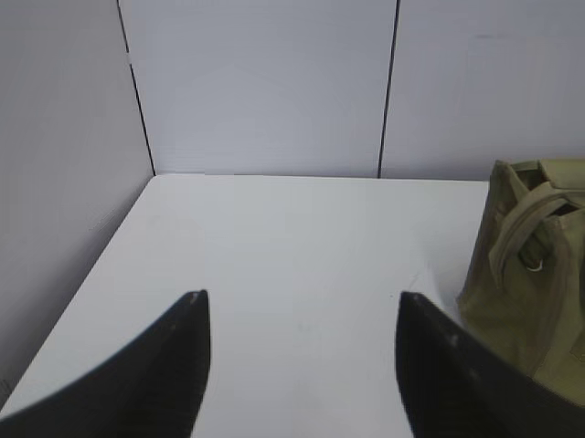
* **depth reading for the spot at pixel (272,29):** 598 millimeters
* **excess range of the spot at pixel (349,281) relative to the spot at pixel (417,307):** 417 millimeters
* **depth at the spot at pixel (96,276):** 525 millimeters
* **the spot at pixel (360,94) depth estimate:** 641 millimeters
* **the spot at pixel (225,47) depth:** 614 millimeters
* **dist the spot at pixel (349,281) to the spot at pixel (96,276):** 295 millimeters
